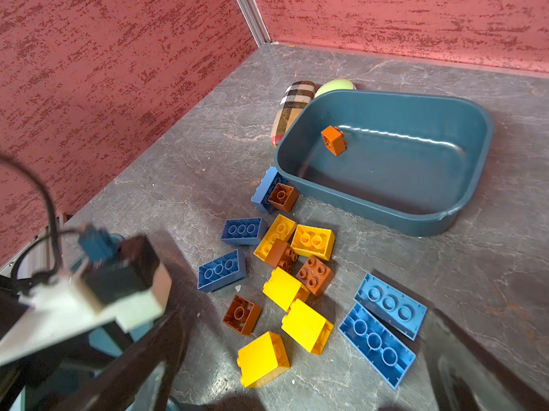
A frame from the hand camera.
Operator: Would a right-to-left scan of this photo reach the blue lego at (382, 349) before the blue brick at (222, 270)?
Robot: yes
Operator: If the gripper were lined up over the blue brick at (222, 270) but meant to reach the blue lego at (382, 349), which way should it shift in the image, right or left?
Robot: right
